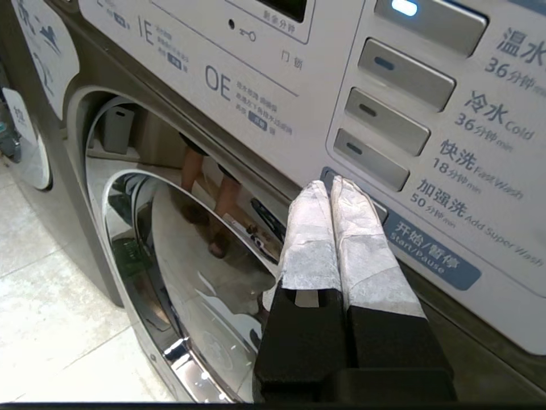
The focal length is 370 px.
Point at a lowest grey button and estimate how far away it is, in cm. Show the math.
Location: (404, 132)
Endpoints: (347, 100), (424, 144)
Span in pixels = √((424 - 347)² + (144 - 100)²) = 89 px
True span ≈ 2.9 cm
Distance = focal length × true span / span in pixels = 370 × 2.9 / 89 = 12.1 cm
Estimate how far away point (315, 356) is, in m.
0.072
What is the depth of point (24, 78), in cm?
56.6
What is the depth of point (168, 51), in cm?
17.5
